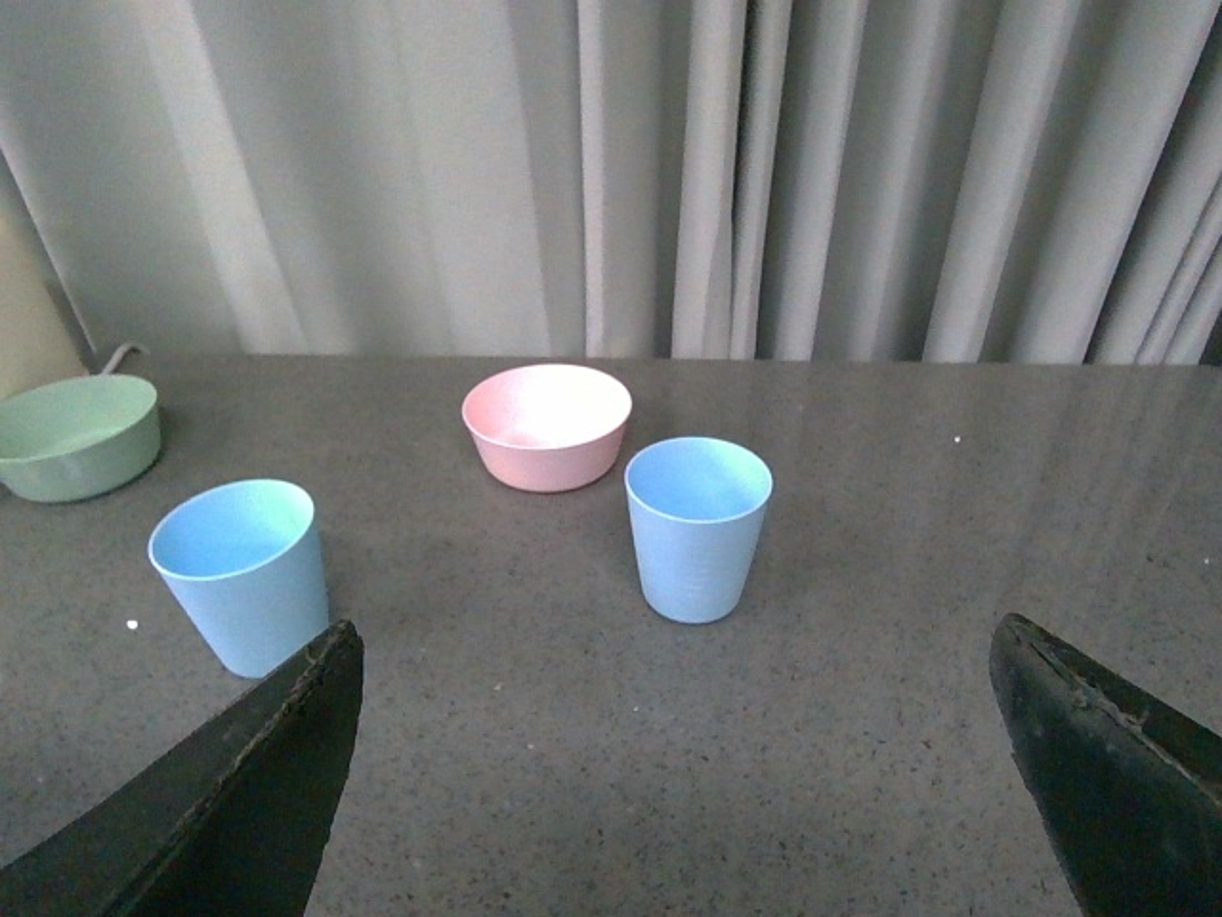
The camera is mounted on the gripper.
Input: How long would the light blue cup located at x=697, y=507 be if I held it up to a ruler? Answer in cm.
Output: 10.2cm
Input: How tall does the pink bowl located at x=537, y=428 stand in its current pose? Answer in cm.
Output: 4.3cm
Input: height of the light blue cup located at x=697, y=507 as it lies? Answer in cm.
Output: 8.1cm
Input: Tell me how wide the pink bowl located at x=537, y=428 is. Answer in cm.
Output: 11.3cm
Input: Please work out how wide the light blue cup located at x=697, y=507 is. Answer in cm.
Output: 6.4cm
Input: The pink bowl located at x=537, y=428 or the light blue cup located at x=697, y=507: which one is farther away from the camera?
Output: The pink bowl
